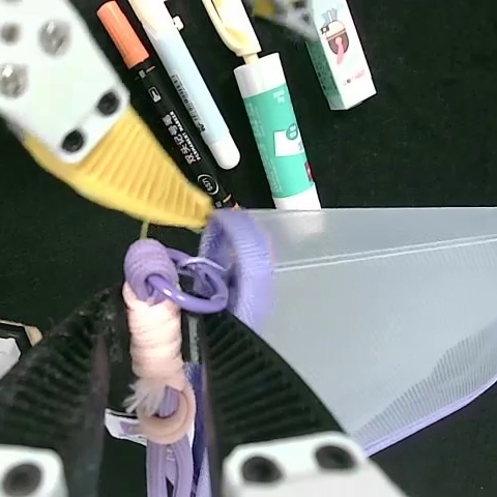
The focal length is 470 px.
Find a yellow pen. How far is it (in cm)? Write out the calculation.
Location: (230, 25)
Edge pixels: (218, 32), (248, 18)
Apparent size = √((248 - 218)² + (32 - 18)²) = 33 px
Physical size ≈ 1.4 cm
Distance from the camera = focal length × physical size / apparent size = 470 × 1.4 / 33 = 19.9 cm
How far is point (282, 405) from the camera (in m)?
0.092
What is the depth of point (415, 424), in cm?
27.9
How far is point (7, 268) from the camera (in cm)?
22.5
